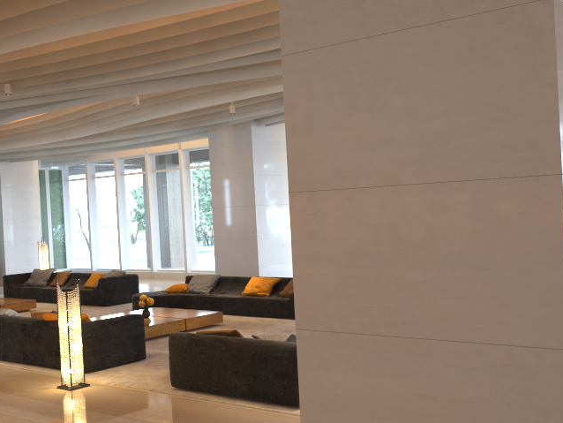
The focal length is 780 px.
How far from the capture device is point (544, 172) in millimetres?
2825

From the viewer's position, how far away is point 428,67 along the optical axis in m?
3.11

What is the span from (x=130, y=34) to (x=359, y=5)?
612cm

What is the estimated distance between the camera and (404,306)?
3214 mm

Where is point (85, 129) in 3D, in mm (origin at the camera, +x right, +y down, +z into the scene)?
(-3975, -1660, 15782)

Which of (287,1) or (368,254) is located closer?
(368,254)

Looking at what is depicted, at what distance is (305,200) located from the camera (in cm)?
352

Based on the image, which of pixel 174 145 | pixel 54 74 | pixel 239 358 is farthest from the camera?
pixel 174 145

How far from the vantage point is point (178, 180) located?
2128 centimetres

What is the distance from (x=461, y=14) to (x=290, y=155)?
3.25 ft

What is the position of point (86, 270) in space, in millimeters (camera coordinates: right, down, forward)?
(-5929, 1801, 23736)

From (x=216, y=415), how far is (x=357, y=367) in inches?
151

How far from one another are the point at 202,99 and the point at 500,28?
32.4 ft

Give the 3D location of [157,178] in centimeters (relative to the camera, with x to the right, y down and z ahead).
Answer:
(-347, -91, 2183)

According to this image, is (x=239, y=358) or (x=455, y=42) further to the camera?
(x=239, y=358)

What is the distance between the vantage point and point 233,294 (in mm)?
13880

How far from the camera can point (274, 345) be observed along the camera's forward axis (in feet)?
23.2

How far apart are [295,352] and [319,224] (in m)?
3.64

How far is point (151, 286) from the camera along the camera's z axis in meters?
19.6

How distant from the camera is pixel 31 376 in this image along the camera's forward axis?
9.05m

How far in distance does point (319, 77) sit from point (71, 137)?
45.9 feet

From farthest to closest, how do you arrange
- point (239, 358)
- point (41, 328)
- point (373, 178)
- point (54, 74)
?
point (54, 74) → point (41, 328) → point (239, 358) → point (373, 178)

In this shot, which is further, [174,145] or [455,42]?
[174,145]
